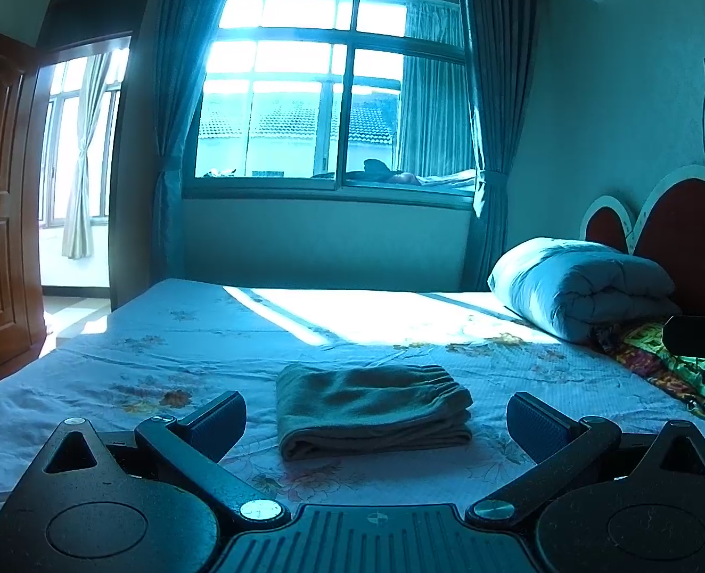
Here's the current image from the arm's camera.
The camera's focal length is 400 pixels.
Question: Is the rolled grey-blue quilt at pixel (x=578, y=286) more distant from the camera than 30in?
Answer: yes

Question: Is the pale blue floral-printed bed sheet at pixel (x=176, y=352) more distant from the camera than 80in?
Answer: no

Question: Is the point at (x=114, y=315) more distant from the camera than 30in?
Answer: yes

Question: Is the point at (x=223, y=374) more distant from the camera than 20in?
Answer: yes

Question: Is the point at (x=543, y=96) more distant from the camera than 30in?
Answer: yes

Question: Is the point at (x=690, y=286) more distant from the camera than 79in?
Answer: no

